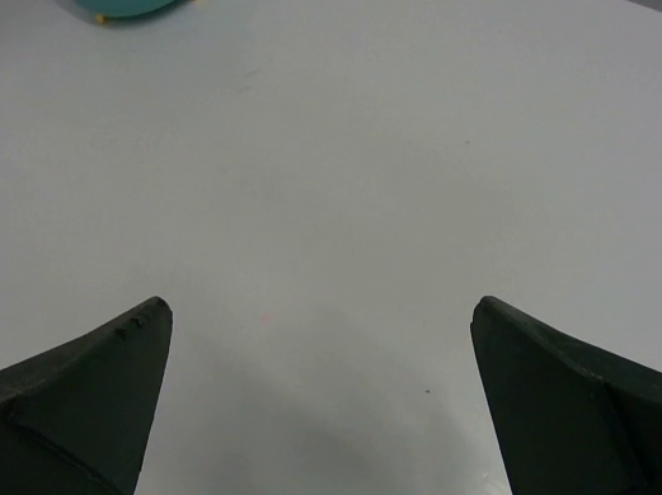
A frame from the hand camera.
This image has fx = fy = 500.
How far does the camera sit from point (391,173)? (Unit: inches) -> Approx. 13.4 in
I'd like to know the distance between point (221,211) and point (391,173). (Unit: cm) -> Approx. 12.0 cm
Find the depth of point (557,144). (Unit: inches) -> Approx. 13.2 in
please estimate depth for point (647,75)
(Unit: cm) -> Approx. 35.1 cm
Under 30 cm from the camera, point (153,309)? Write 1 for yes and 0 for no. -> 1
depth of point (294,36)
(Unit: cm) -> Approx. 41.1 cm
